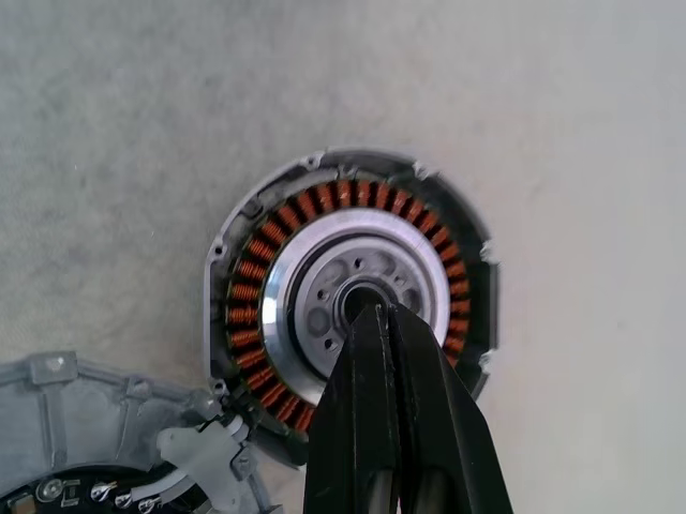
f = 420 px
Point (389,210) and the grey lid near (74,450) sit about one hundred one millimetres from each other.
Given point (388,88) and the motor housing near (355,300), the farther one from the lens is point (388,88).
The camera sees point (19,125) at a depth of one hundred eight millimetres.
Depth comparison of the grey lid near (74,450) and point (145,122): the farther is point (145,122).
Looking through the camera, point (131,474) is about one hundred one millimetres away.
Going straight from point (228,457) to the motor housing near (355,300) covers fifty-four millimetres.
